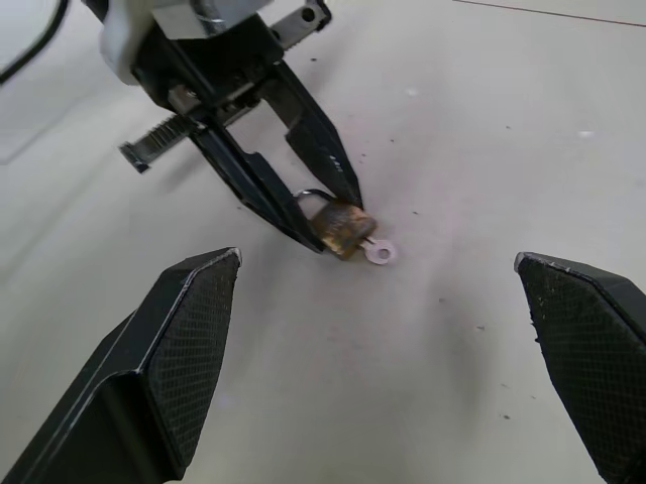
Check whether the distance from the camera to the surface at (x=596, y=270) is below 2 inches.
No
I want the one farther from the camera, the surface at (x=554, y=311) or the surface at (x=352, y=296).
The surface at (x=352, y=296)
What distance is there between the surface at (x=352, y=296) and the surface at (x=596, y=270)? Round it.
3 inches
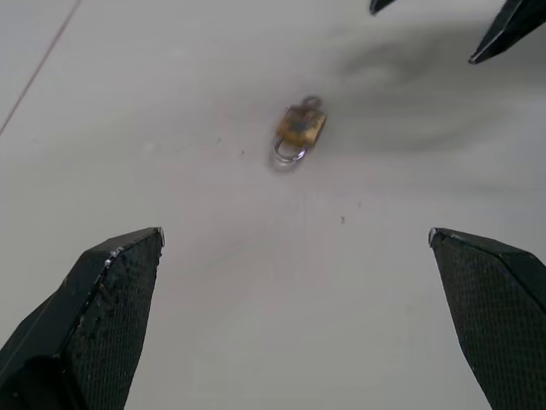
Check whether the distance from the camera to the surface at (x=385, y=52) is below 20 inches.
Yes
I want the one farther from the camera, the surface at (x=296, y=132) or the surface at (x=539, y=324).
The surface at (x=296, y=132)
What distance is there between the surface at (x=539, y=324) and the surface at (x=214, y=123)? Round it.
7 inches
